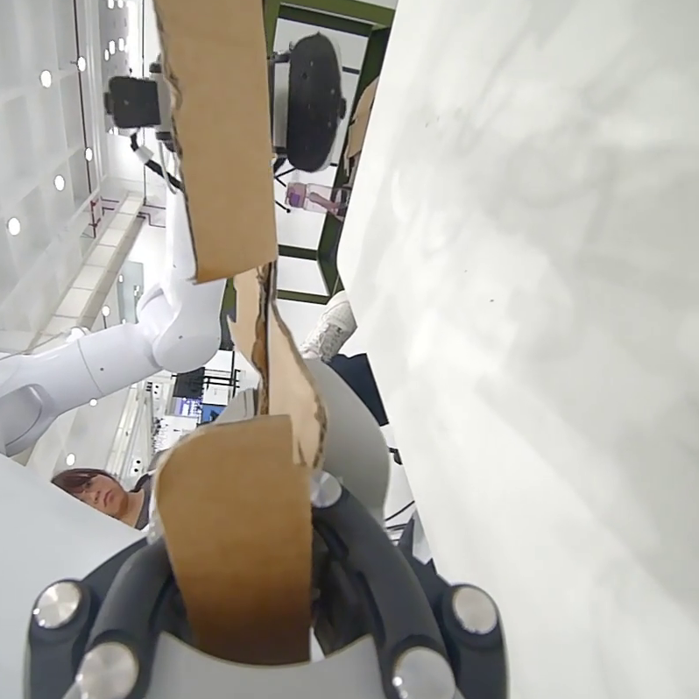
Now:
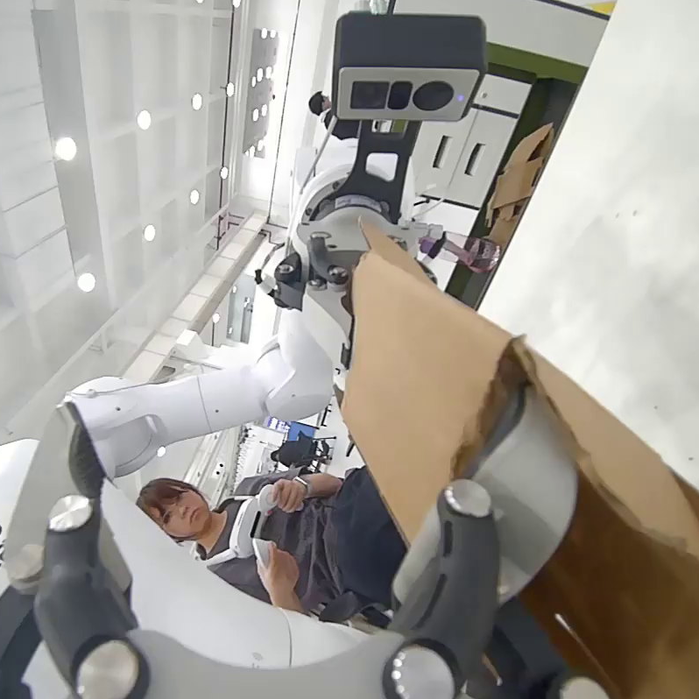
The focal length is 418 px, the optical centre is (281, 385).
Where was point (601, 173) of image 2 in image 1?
[414, 92]
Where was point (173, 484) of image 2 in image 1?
[82, 473]
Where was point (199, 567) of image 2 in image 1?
[110, 522]
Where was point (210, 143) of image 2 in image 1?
[68, 122]
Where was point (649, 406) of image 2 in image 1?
[464, 272]
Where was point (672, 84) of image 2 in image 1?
[455, 0]
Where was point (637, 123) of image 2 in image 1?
[434, 41]
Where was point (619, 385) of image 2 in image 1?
[443, 264]
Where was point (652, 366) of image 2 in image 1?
[462, 239]
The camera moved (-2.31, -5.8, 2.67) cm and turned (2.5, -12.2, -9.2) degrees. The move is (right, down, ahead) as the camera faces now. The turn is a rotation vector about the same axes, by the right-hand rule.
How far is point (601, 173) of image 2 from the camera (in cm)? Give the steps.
Match in image 1: (414, 92)
Lens distortion: too large to triangulate
Estimated depth ≈ 34.6 cm
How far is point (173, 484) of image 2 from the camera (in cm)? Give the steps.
Match in image 1: (82, 473)
Lens distortion: small
Without the rotation = (82, 473) rotated by (-2.5, 12.2, 9.2) degrees = (169, 461)
Parallax in y = 461 - 484 = -23 px
Pixels from centre = 461 - 385 = 76 px
Depth = (focal length * move down - pixels from centre * move ahead) / parallax = (418 * (-5.8) - 76 * 2.67) / (-23) = (-2424.4 - 202.92) / (-23) = -2627.32 / (-23) = 114.2 cm
